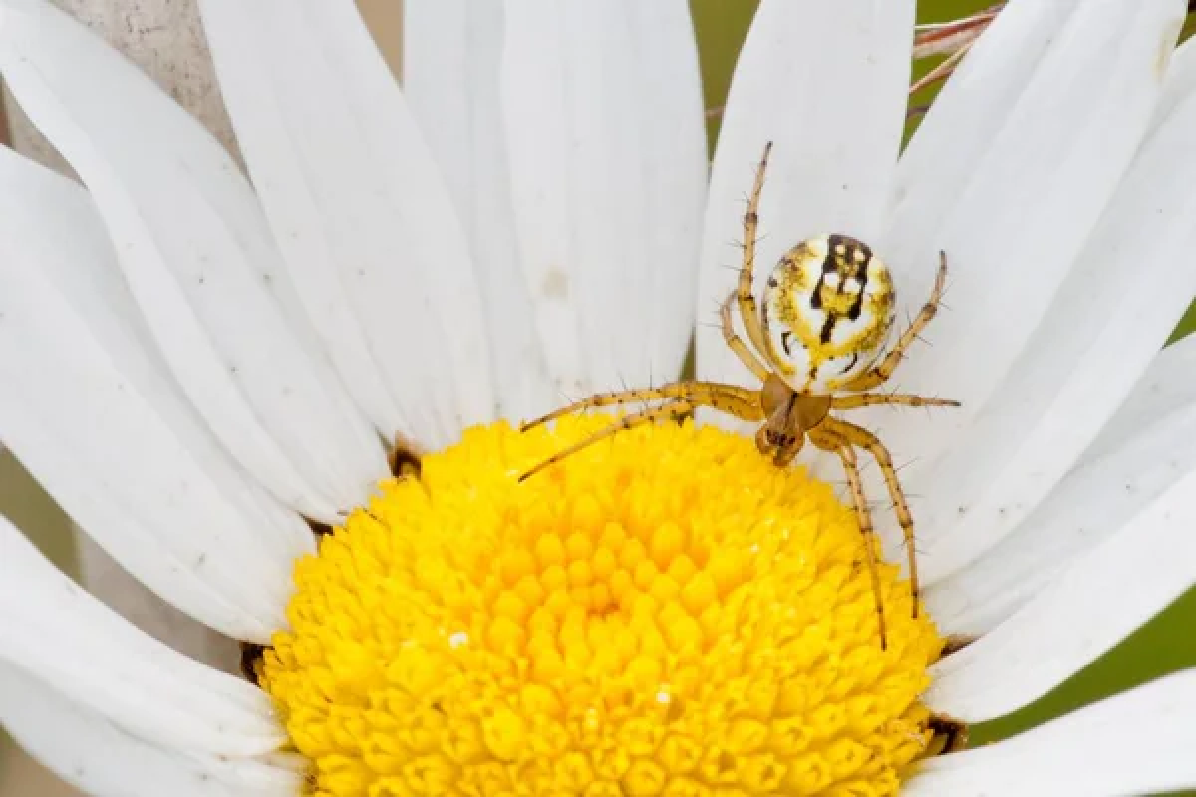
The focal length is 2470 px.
pixel (x=593, y=373) depth value = 62 mm
pixel (x=174, y=435) / the orb weaver spider at (x=800, y=365) distance = 15 mm
camera-to-orb weaver spider at (x=800, y=365) distance = 60 mm
camera-to-pixel (x=477, y=331) distance = 60 mm
direct distance pixel (x=477, y=331)–pixel (x=593, y=373) = 3 mm
pixel (x=1045, y=242) distance from lens = 57 mm
pixel (x=174, y=435) depth value = 55 mm
